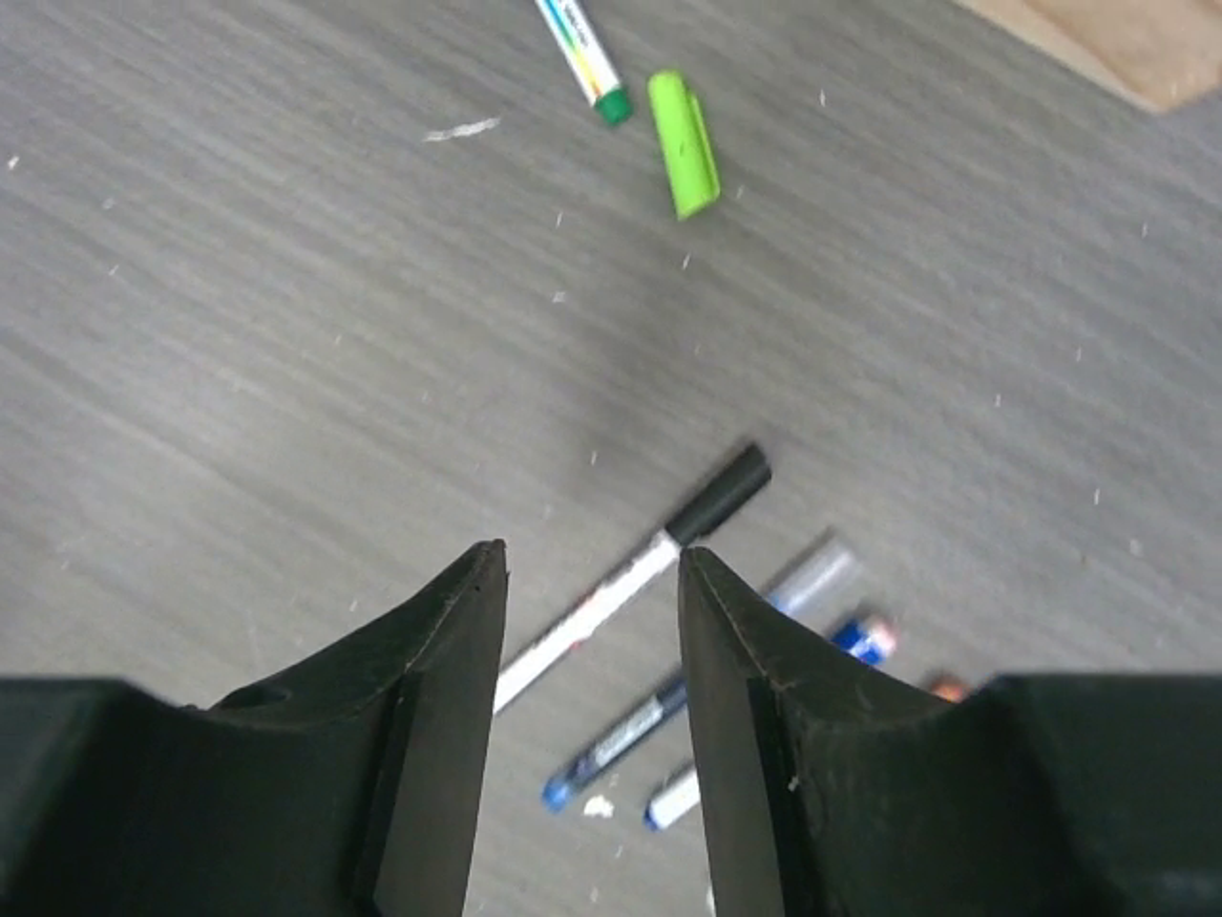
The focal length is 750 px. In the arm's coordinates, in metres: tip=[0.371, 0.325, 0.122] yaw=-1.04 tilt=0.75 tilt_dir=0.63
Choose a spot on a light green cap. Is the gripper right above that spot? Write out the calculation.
Light green cap: pixel (684, 144)
Going straight down, the gripper lands at: (623, 480)
Gap right in the image ≈ 0.020 m
Gap up in the image ≈ 0.104 m
Image right, in the arm's axes = (cos(yaw), sin(yaw)) = (cos(-1.04), sin(-1.04)) = (0.506, -0.862)
Image up, in the arm's axes = (-sin(yaw), cos(yaw)) = (0.862, 0.506)
Move = gap right * image right + gap up * image up = 0.020 * (0.506, -0.862) + 0.104 * (0.862, 0.506) = (0.100, 0.035) m
Target = tip + move = (0.371, 0.325) + (0.100, 0.035) = (0.471, 0.360) m
Length of the move = sqrt(0.100^2 + 0.035^2) = 0.106 m
Lined up (within 0.02 m)? 0.106 >= 0.02, so no
